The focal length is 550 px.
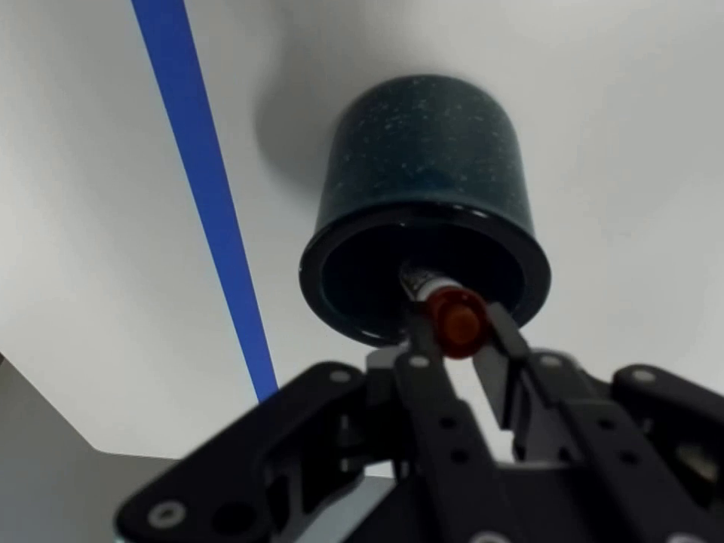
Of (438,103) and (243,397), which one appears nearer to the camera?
(438,103)

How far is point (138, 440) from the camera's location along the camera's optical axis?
2.092ft

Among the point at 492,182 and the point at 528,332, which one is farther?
the point at 528,332

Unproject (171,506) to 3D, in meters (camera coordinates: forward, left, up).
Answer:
(0.083, 0.029, -0.036)

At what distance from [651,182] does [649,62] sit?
0.071 metres

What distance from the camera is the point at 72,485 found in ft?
3.931

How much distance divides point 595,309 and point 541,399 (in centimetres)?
29.7

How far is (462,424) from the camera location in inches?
3.83

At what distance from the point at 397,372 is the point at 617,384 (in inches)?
1.83

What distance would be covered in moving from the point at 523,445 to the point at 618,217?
227 millimetres

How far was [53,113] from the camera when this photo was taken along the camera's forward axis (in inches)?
11.42

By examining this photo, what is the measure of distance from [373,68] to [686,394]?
0.196 m

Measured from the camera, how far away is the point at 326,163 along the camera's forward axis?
302mm

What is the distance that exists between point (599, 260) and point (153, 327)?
1.099ft

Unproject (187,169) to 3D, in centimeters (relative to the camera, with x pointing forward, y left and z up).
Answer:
(31.3, 10.0, 5.8)

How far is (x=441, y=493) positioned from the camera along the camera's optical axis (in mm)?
79

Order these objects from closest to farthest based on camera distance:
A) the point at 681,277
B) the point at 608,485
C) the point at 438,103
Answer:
the point at 608,485
the point at 438,103
the point at 681,277

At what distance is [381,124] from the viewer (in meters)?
0.239

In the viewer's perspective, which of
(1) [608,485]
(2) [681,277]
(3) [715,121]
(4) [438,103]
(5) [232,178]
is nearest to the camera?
(1) [608,485]

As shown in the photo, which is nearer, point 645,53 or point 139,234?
point 645,53

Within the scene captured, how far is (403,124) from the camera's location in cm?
23.3

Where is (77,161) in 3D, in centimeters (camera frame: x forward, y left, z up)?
(31.5, 16.4, 6.3)

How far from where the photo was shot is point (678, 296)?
0.364 metres
